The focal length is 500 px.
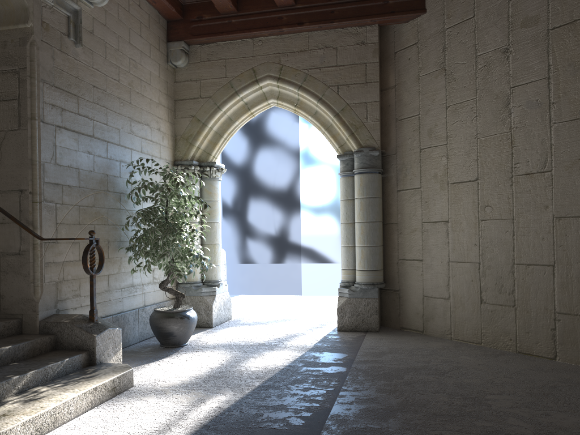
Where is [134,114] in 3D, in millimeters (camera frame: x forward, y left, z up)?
(4495, 1393, 1131)

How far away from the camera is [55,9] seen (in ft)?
11.5

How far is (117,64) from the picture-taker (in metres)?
4.24

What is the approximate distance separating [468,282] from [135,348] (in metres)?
2.85

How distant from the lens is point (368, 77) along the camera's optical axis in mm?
4812

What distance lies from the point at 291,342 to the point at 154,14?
11.2 feet

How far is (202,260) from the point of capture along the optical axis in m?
4.16

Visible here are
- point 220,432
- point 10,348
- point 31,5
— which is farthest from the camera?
point 31,5

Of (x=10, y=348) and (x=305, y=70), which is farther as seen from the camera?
(x=305, y=70)

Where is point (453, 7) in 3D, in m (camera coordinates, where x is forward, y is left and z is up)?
(4.30, -1.40, 2.00)

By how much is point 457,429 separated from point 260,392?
113cm

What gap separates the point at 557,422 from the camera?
2408mm

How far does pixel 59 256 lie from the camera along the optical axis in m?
3.49

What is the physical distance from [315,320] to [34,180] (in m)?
3.25

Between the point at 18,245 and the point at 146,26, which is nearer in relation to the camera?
the point at 18,245

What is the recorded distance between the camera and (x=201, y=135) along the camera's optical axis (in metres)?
5.21

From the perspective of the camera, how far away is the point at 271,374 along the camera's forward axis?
3355 millimetres

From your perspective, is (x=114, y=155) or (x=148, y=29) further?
(x=148, y=29)

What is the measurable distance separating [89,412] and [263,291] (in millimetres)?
8781

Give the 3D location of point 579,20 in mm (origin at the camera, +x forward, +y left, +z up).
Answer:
(3412, -1970, 1497)

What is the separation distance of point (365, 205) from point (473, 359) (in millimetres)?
1756

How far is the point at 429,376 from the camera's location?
324cm

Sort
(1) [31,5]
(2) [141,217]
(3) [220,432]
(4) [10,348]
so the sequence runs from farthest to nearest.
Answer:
(2) [141,217] → (1) [31,5] → (4) [10,348] → (3) [220,432]
